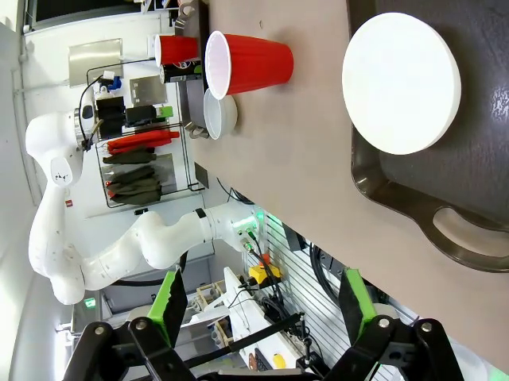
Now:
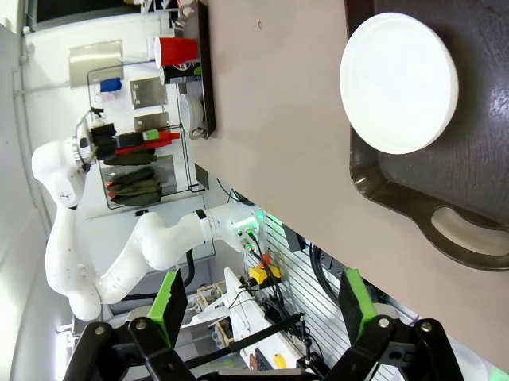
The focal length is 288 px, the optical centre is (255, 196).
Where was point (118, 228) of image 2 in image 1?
[117, 226]
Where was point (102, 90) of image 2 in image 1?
[101, 89]
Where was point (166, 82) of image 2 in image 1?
[166, 80]
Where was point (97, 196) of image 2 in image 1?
[96, 194]
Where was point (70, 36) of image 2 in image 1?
[70, 35]
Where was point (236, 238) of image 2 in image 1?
[236, 237]
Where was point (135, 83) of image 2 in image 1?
[135, 82]
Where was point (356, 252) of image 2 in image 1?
[357, 252]
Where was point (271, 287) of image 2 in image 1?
[271, 287]
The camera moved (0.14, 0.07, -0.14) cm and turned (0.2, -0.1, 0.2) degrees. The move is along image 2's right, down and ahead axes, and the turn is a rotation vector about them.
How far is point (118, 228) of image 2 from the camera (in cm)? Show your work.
In image 1: (117, 226)
Lens distortion: too large to triangulate
Estimated depth ≈ 383.7 cm
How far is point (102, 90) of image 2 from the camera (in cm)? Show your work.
In image 1: (101, 89)
Lens distortion: too large to triangulate
Estimated depth ≈ 298.7 cm
